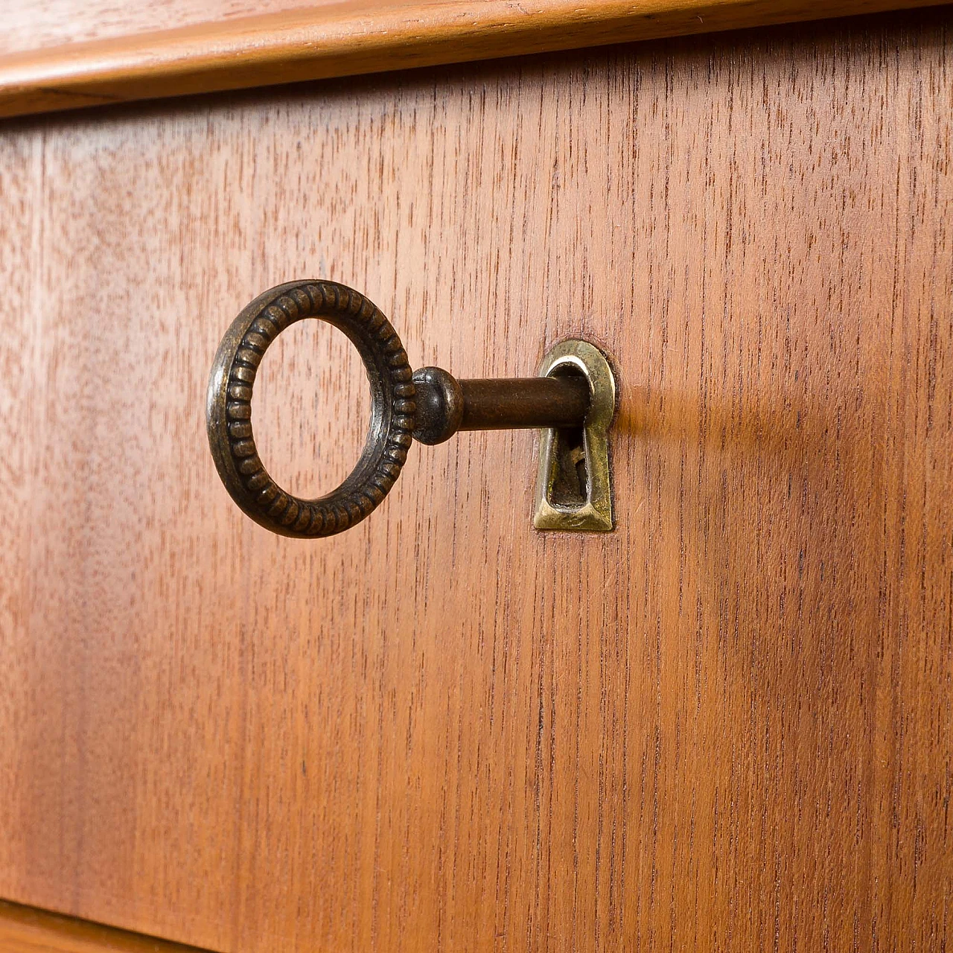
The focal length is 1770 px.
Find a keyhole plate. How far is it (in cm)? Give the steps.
Pixel: (572, 459)
Edge pixels: (572, 531), (584, 342)
Size in pixels = sqrt((584 - 572)^2 + (531 - 342)^2) = 189 px
Actual size: about 2.8 cm
Depth = focal length * actual size / size in pixels = 1770 * 2.8 / 189 = 26.2 cm
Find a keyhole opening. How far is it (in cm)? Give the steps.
Pixel: (569, 460)
Edge pixels: (568, 367), (570, 505)
Size in pixels = sqrt((570 - 568)^2 + (505 - 367)^2) = 138 px
Actual size: about 2.0 cm
Depth = focal length * actual size / size in pixels = 1770 * 2.0 / 138 = 25.7 cm
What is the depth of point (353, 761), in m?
0.276
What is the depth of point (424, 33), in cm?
24.6
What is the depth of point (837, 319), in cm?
23.8
